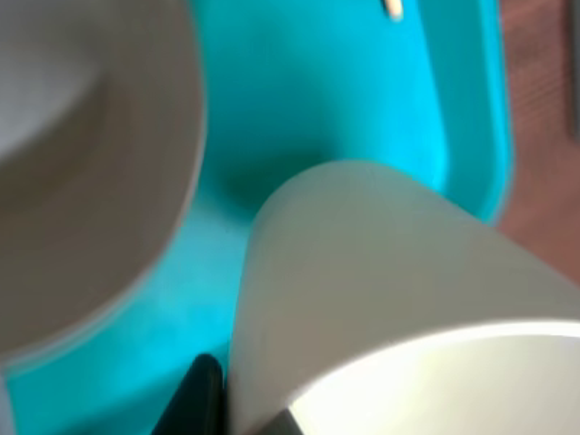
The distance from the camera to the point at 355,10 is 14.2 centimeters.
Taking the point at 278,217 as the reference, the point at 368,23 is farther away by 2.4 centimeters.
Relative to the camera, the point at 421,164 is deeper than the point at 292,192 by 5.3 centimeters.
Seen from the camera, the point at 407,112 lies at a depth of 16.8 centimeters.
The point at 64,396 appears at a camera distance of 17.9 centimeters.
